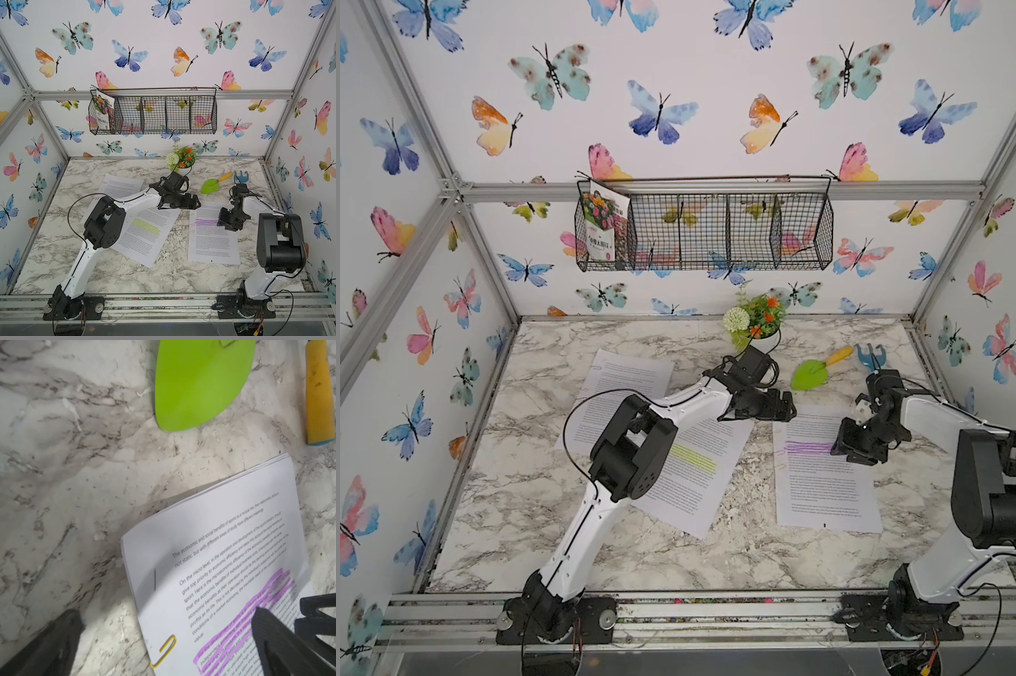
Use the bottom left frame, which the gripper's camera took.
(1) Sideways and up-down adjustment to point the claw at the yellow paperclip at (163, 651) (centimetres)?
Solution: It needs 0.1 cm to the right and 4.6 cm down.
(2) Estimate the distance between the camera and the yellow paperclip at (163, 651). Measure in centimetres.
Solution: The yellow paperclip at (163, 651) sits about 12.5 cm away.
